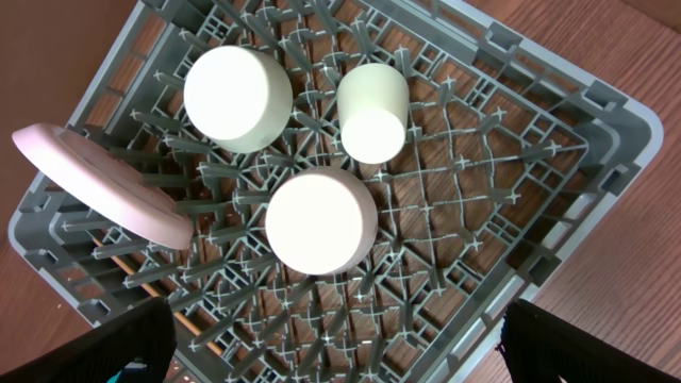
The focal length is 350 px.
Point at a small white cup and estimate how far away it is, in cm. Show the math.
Position in the image: (237, 85)
Edges: (195, 64), (282, 129)
Span in the image = sqrt((282 - 195)^2 + (129 - 64)^2) = 109 px
Real span: about 11.1 cm
Distance from the camera = focal length * real span / span in the image = 350 * 11.1 / 109 = 35.6 cm
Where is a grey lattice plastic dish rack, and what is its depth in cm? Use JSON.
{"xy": [504, 142], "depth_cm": 37.9}
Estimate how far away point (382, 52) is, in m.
0.40
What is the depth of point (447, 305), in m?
0.39
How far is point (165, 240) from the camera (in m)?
0.32
